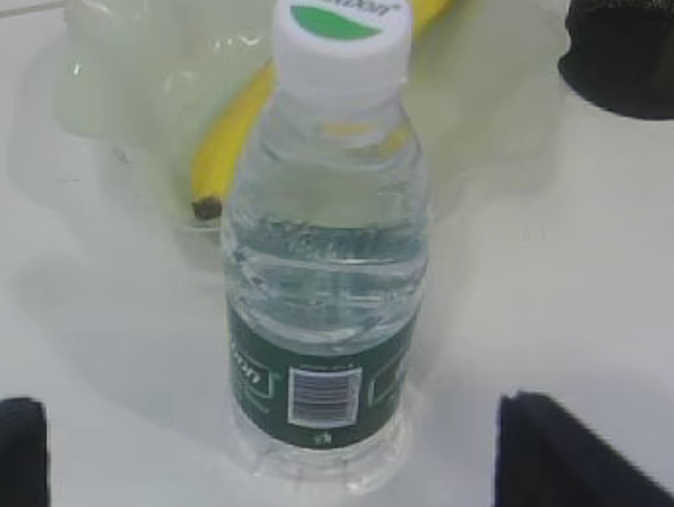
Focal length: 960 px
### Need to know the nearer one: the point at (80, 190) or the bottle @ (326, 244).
The bottle @ (326, 244)

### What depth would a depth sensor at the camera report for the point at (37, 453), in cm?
11.1cm

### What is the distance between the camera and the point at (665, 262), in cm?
40.7cm

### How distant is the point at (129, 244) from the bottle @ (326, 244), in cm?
17.1cm

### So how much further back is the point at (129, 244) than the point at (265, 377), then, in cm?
10.9cm

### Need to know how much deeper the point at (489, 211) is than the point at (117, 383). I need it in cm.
6.6cm

